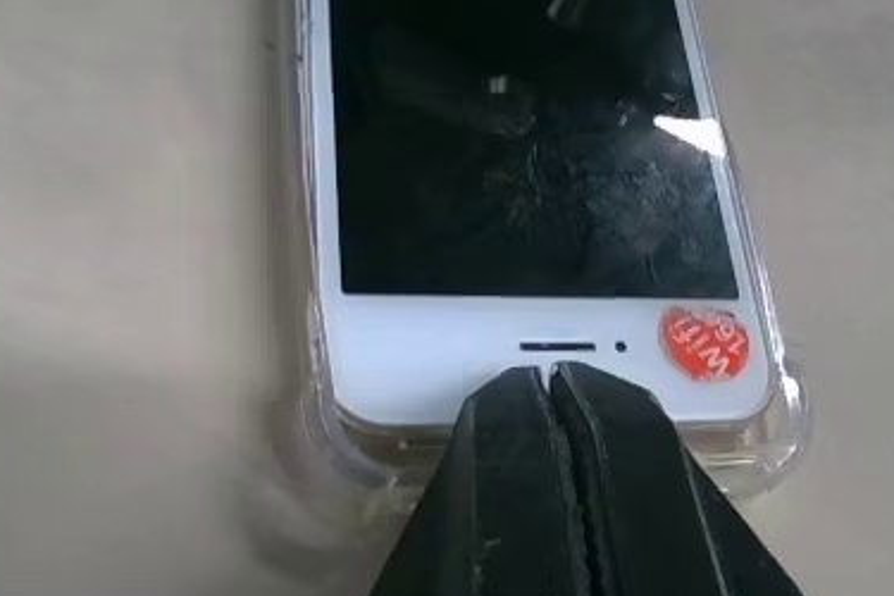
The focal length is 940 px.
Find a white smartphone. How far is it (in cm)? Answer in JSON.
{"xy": [528, 203], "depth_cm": 11.7}
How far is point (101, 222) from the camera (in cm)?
11.0
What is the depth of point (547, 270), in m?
0.113
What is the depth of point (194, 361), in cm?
10.4
